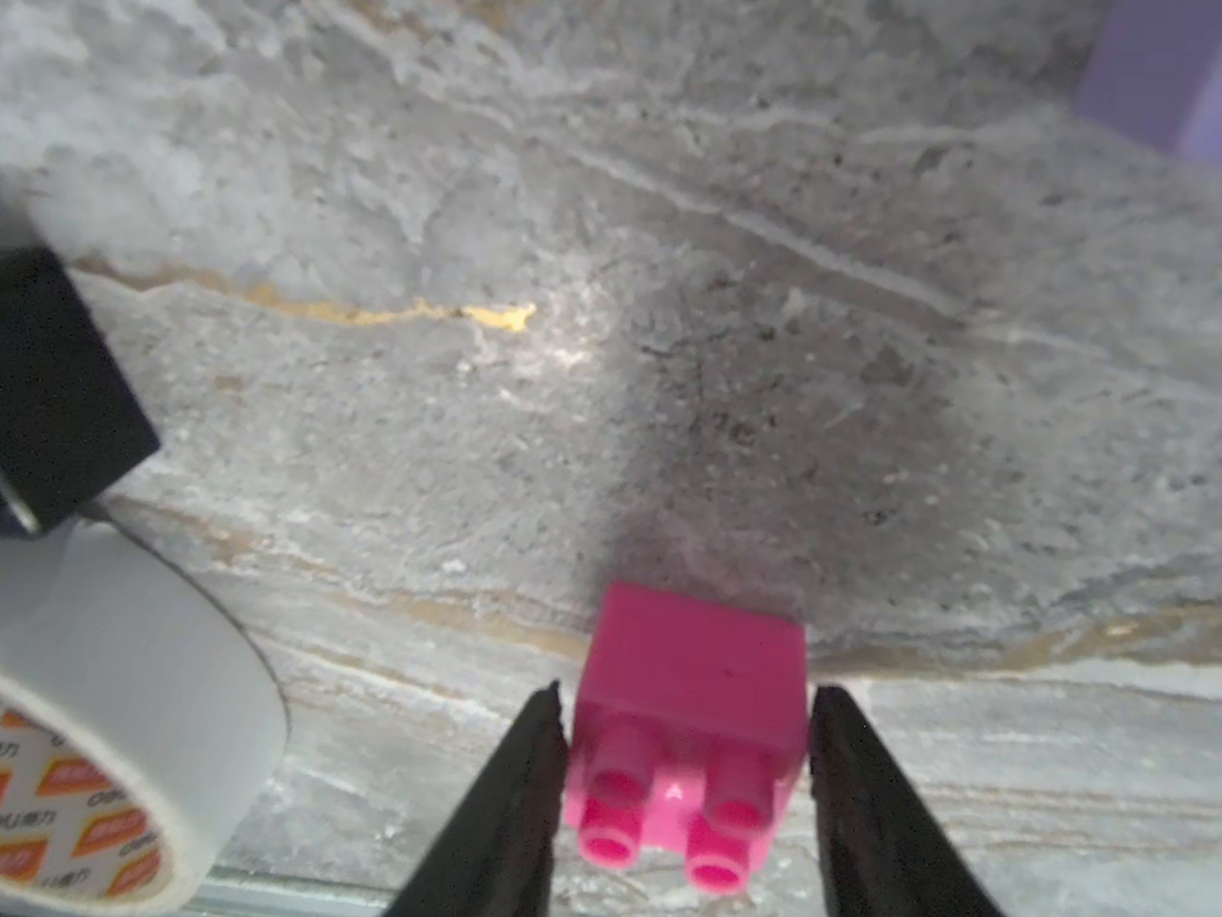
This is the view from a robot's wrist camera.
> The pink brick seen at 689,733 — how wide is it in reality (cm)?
Roughly 3.1 centimeters.
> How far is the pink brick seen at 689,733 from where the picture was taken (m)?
Roughly 0.085 meters.
